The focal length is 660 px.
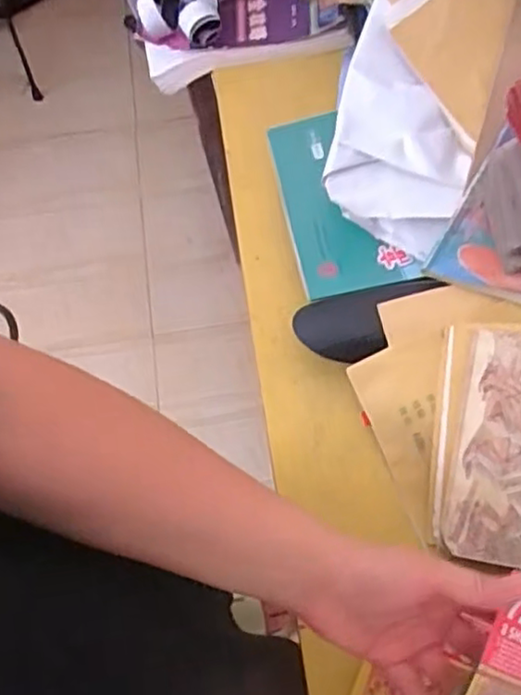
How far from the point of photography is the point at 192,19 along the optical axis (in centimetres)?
78.0

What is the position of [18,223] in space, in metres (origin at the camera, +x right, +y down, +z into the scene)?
(-0.600, -0.298, 1.775)

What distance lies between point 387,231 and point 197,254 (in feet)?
3.346

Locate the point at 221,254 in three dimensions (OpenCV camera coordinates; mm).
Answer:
(-82, -204, 1587)

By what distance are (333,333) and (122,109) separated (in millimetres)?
1401

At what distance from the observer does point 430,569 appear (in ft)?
1.154

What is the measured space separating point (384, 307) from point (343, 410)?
4.04 inches

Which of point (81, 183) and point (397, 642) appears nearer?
point (397, 642)

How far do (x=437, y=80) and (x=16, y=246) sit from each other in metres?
1.364

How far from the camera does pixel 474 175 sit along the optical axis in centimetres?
61.1

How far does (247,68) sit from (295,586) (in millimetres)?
637

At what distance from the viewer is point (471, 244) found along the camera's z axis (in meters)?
0.597

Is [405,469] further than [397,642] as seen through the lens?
Yes

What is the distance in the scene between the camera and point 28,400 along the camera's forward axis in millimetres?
304

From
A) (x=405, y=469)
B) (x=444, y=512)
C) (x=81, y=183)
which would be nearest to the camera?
(x=444, y=512)

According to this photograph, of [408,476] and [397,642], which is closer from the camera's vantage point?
[397,642]

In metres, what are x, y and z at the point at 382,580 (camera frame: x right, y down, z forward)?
(0.069, 0.132, 0.353)

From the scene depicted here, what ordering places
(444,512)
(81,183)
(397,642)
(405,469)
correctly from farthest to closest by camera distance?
(81,183) → (405,469) → (444,512) → (397,642)

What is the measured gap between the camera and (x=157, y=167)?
1.726m

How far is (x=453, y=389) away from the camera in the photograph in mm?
539

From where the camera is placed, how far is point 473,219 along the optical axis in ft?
1.973

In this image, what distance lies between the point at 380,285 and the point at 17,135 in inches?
59.67

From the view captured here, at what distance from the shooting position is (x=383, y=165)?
2.090 ft
